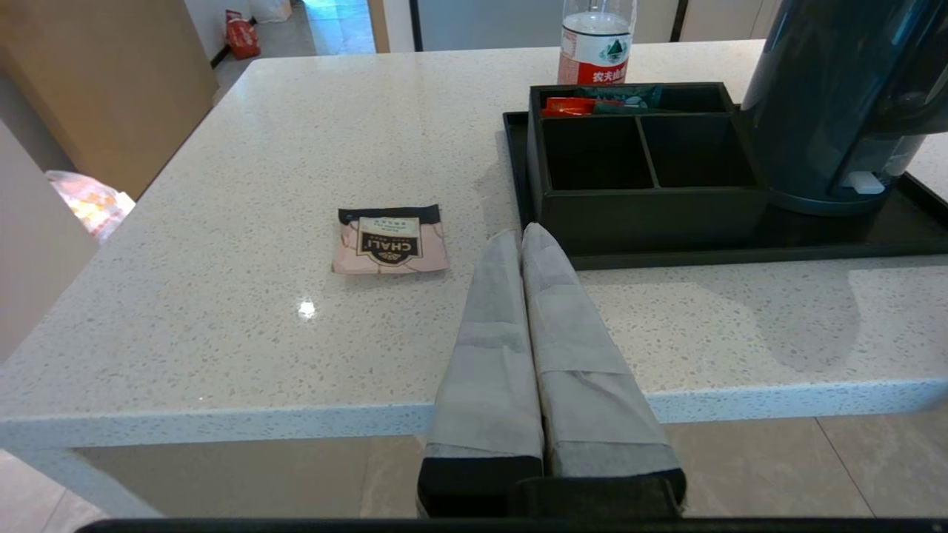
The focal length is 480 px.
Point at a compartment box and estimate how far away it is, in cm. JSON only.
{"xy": [649, 183], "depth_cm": 35.0}
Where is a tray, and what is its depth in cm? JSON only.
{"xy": [903, 230], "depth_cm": 39.3}
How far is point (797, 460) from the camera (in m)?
1.118
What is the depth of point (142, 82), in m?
2.095
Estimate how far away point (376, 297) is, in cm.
36.2
